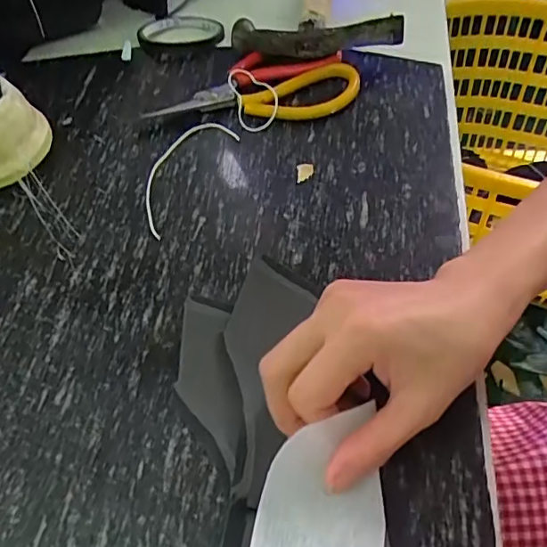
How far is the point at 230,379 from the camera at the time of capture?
29.9 centimetres

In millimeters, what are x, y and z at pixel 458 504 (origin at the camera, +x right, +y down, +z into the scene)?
(91, 114, 261)

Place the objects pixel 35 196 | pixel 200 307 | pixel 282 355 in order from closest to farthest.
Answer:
pixel 282 355 < pixel 200 307 < pixel 35 196

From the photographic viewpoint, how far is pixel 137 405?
0.30 metres

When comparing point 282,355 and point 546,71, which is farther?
point 546,71

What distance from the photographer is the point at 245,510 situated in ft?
0.83

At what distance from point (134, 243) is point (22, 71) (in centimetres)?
25.0

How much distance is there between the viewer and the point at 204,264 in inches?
13.88

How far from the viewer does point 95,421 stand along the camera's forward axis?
29.7cm

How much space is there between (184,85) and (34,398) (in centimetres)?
28.6

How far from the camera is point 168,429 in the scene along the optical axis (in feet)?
0.96

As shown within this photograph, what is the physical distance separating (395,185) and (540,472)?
233 millimetres

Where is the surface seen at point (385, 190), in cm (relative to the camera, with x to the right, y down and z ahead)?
(8.0, -6.0, 37.9)

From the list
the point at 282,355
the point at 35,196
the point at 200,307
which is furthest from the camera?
the point at 35,196

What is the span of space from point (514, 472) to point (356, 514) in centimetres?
19.4

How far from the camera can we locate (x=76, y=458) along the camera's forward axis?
0.29 m

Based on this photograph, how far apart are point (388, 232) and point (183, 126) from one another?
0.19m

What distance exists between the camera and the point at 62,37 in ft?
1.78

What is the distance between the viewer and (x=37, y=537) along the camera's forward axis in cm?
26.5

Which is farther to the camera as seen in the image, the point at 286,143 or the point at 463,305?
the point at 286,143

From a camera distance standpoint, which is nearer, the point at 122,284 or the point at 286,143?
the point at 122,284

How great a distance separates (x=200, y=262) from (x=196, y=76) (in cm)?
19.6

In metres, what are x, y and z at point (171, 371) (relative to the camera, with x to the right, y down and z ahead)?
(-0.060, 0.057, 0.310)
